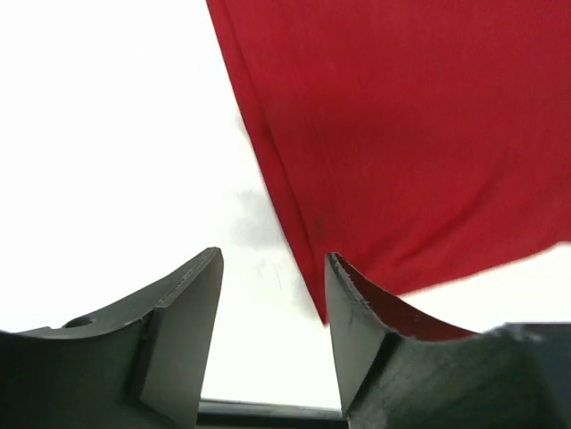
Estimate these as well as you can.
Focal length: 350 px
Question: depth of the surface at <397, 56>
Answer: 6.7 in.

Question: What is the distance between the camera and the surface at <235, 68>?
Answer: 6.6 in.

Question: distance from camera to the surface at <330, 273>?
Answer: 4.9 in.

